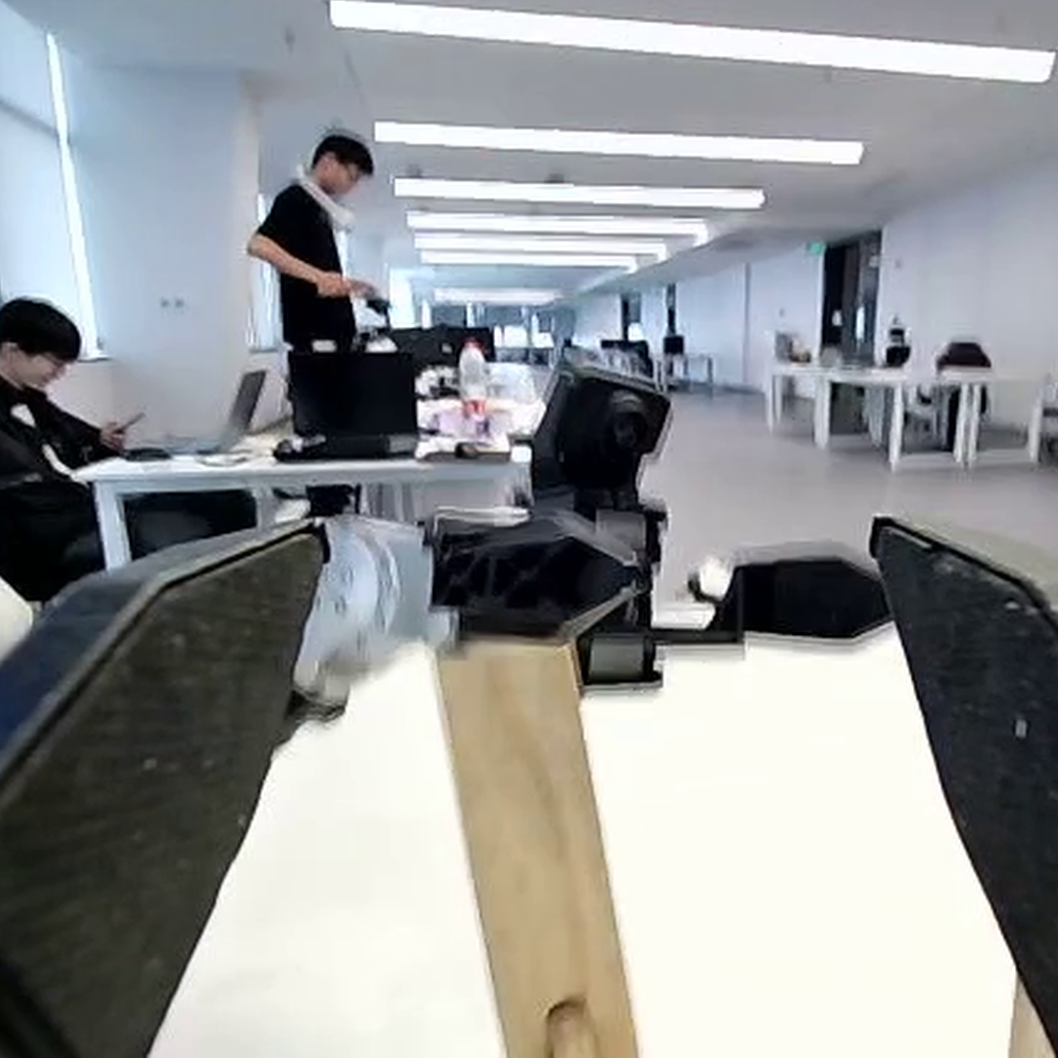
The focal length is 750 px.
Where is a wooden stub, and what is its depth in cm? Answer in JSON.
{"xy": [512, 696], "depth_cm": 21.2}
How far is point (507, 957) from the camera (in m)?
0.228
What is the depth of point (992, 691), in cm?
7.1
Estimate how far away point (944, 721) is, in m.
0.082
